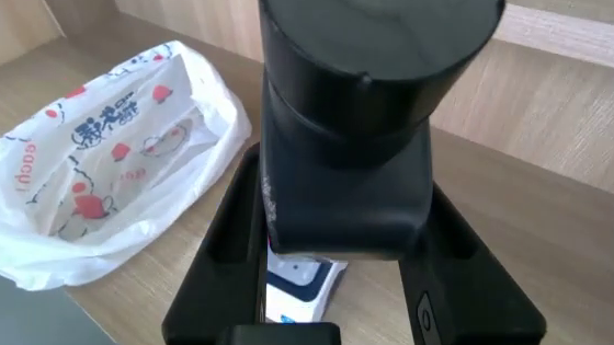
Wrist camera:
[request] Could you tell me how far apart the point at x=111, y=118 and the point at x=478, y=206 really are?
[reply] Around 50.9 centimeters.
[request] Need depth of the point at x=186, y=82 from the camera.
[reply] Around 53.5 centimeters.
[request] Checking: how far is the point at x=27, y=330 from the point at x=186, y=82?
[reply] Around 100.4 centimeters.
